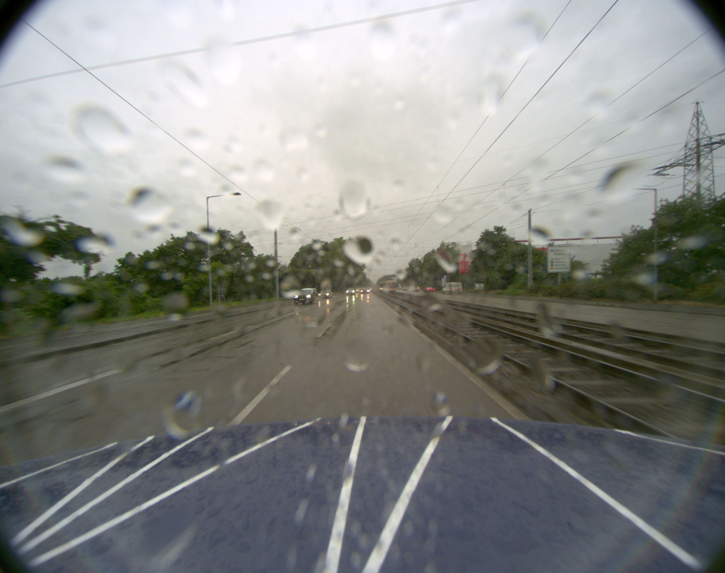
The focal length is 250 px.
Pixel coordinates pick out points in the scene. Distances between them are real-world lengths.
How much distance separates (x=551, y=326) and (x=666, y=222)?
23922 mm

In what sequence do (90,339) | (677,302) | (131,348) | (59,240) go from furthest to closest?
(677,302) > (59,240) > (90,339) > (131,348)

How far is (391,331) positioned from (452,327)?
10.1ft

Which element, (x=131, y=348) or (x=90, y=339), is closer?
(x=131, y=348)

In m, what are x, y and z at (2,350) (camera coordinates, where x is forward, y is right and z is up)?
(7.03, -9.99, -1.70)

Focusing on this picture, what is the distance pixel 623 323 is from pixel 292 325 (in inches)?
569

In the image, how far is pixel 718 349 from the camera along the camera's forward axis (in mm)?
5990

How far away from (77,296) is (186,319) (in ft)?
17.5

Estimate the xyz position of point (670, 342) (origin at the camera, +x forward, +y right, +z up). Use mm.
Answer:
(6966, 8388, -1447)

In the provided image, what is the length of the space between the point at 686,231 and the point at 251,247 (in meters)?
42.7

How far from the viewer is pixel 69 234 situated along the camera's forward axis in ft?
30.7

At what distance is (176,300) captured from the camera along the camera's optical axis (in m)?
23.8

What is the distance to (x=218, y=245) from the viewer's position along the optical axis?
25683mm

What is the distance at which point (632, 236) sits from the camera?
2815 cm

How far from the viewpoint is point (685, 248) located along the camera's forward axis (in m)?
21.6

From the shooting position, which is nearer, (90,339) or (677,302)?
(90,339)

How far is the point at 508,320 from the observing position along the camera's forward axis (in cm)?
1274

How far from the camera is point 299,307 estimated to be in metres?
22.3

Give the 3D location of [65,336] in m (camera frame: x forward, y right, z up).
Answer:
(9.04, -10.60, -1.67)

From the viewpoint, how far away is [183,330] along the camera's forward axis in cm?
1126

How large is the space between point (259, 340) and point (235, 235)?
28287 mm

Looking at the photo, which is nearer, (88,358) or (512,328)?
(88,358)

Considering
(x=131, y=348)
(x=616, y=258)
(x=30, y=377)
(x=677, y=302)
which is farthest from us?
(x=616, y=258)
